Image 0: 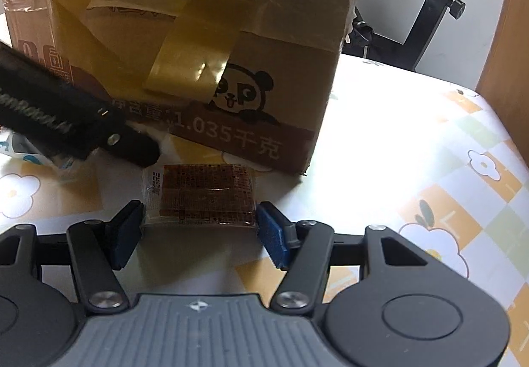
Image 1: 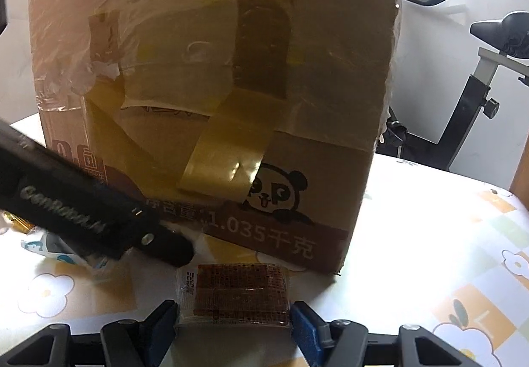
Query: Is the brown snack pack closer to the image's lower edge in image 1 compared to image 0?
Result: yes
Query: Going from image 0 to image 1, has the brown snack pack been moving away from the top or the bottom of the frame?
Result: the top
